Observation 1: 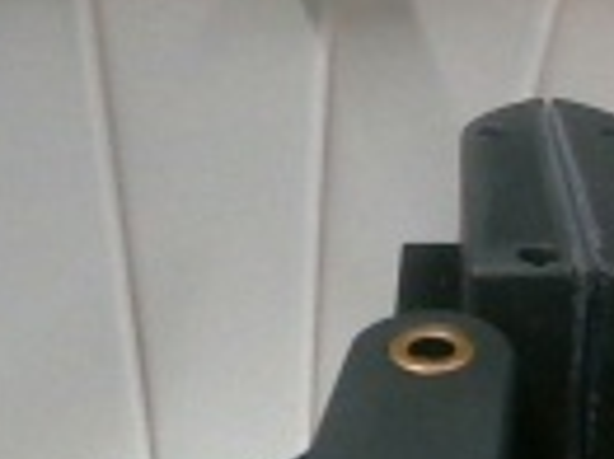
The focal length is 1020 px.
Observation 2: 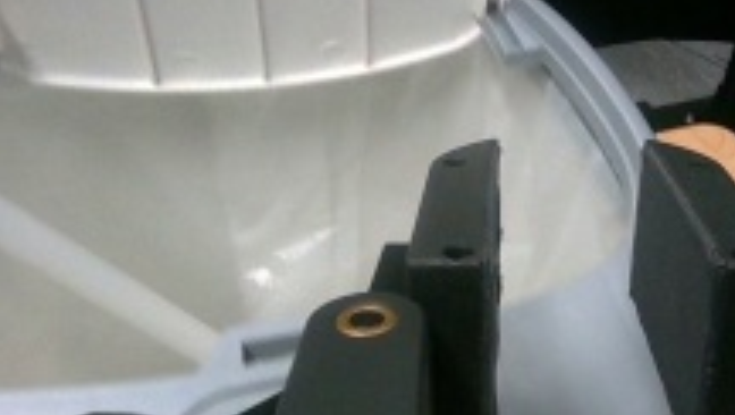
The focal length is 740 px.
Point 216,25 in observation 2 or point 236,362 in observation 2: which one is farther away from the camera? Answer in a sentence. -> Point 216,25 in observation 2 is the farther one.
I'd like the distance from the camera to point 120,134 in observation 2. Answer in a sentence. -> I'd estimate 0.262 metres.
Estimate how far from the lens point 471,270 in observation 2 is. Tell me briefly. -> 0.074 metres.
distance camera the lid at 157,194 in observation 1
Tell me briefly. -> 0.168 metres, roughly.
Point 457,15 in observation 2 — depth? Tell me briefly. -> Maybe 0.238 metres.
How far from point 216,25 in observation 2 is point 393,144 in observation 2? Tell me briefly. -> ~0.093 metres
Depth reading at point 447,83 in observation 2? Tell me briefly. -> 0.263 metres from the camera.
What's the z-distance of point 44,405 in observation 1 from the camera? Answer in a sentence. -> Point 44,405 in observation 1 sits about 0.204 metres away.
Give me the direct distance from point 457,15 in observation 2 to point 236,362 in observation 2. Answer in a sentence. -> It's about 0.148 metres.
